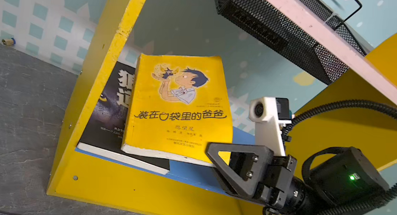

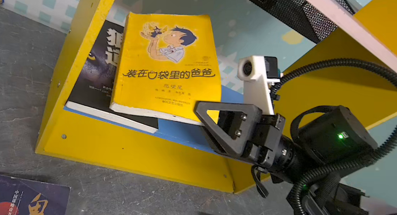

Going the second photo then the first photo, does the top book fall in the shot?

yes

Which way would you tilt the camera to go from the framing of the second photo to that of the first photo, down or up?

up

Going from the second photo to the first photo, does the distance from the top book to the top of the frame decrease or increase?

increase

